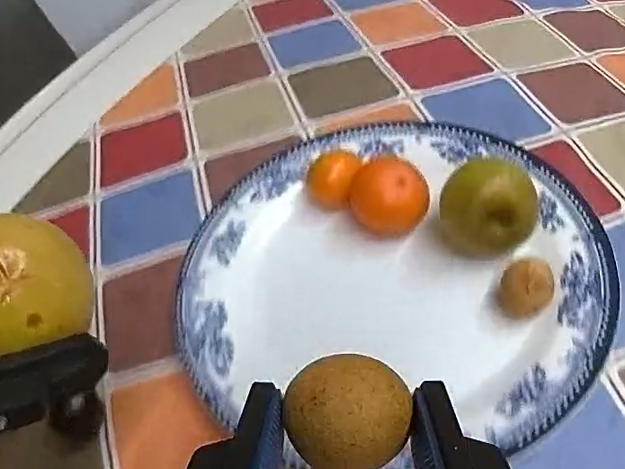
Prompt: Of the large orange at (385, 200) and the small brown fruit at (525, 289), which is smaller once you account for perspective?
Response: small brown fruit

Prompt: From the small brown fruit at (525, 289), in which camera directions and by how much does the yellow fruit at (15, 284) lie? Left/right, up/down, forward/back please. [inches] A rough figure will do. Count right and down and forward as positive.
Response: [-6, 0, -5]

Prompt: Is the large orange at (385, 200) sitting left or right of the green fruit at (490, 195) in the photo?
Response: left

Prompt: In terms of the image's left and right, which way does the blue-and-white plate at (285, 281) go to reach the large orange at (385, 200)?
Response: right

Prompt: Does the green fruit at (490, 195) measure wider than 3 in?
Response: No.

